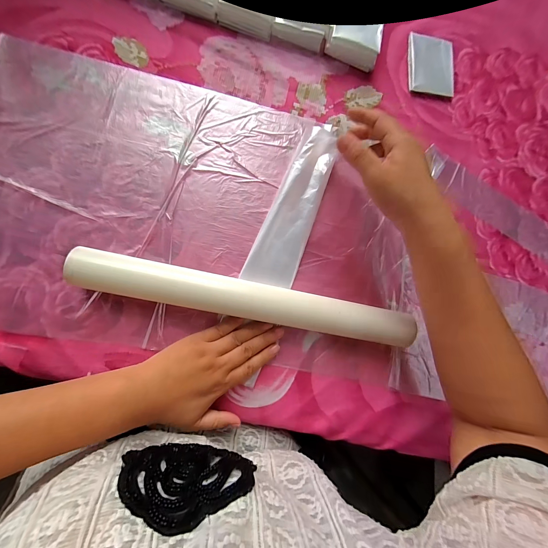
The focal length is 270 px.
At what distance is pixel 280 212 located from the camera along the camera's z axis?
30.8cm

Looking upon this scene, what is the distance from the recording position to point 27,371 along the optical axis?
0.273 metres

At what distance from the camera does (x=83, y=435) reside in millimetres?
215

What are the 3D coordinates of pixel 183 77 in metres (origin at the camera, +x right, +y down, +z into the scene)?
(-0.106, -0.228, 0.309)

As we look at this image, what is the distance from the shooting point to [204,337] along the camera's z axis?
0.909 ft

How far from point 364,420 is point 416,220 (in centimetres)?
23.8

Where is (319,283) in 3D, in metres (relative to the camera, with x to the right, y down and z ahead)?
(0.055, 0.011, 0.320)

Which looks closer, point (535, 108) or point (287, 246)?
point (287, 246)

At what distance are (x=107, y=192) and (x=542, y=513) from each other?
0.441 m

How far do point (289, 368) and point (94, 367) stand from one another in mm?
206

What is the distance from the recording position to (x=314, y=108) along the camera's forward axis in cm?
33.4

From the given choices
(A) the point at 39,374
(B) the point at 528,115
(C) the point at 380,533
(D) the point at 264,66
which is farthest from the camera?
(B) the point at 528,115

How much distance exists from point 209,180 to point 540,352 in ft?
1.596

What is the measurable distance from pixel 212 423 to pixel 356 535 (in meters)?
0.150

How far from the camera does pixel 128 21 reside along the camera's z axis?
11.88 inches

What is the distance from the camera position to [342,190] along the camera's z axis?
1.093 ft

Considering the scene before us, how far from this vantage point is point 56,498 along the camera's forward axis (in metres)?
0.170

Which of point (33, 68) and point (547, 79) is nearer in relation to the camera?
point (33, 68)

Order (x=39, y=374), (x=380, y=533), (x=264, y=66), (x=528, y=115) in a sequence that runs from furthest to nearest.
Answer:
(x=528, y=115) → (x=264, y=66) → (x=39, y=374) → (x=380, y=533)

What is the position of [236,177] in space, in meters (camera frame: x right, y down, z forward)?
(-0.044, -0.113, 0.313)

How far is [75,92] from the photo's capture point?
0.289 m

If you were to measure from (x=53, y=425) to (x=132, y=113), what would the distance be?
30.8cm
